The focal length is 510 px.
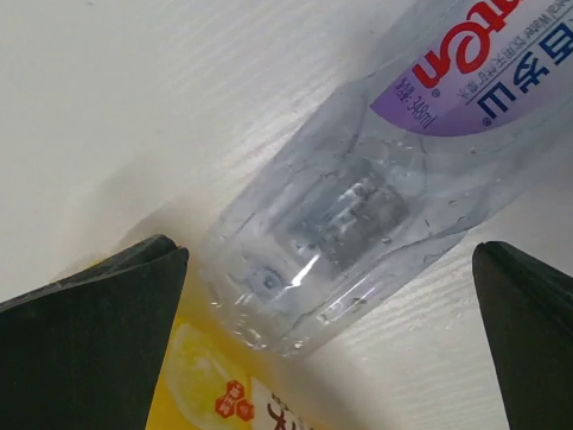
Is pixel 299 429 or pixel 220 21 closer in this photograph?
pixel 220 21

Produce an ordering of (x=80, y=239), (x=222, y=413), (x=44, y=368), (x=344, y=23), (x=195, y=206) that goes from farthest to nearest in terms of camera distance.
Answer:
(x=80, y=239) > (x=195, y=206) > (x=222, y=413) > (x=344, y=23) > (x=44, y=368)

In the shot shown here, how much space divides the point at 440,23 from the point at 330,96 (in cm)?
4.4

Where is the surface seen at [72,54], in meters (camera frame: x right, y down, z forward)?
(-0.085, -0.065, 0.210)

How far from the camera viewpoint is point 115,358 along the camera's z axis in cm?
11.0

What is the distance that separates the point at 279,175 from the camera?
196 millimetres

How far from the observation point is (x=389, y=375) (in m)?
0.211

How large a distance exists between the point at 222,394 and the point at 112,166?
10.4cm

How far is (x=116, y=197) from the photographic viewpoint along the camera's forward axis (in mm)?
229

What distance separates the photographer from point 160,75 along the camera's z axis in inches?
7.81

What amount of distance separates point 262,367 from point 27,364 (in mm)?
152

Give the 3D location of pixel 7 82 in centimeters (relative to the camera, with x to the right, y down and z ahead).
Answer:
(-11.9, -5.7, 22.7)

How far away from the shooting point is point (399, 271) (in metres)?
0.190

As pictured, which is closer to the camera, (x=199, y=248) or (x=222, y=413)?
(x=222, y=413)

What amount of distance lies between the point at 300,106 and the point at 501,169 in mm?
72

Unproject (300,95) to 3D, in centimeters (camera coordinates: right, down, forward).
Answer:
(0.5, -4.3, 18.1)

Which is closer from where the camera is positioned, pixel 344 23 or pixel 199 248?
pixel 344 23

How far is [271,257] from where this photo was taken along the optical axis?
0.210m

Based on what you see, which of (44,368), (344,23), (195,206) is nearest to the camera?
(44,368)

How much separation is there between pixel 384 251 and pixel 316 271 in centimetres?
3.0

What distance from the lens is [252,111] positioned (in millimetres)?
190

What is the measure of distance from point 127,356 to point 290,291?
10.2 centimetres

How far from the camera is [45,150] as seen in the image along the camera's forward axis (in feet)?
0.767
